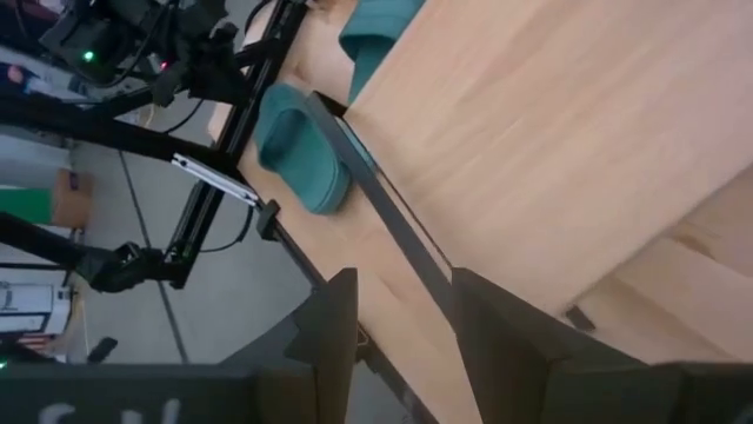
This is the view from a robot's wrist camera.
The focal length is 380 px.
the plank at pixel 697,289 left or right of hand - Right
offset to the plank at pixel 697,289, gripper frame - 0.203 m right, then 0.078 m down, then 0.121 m forward
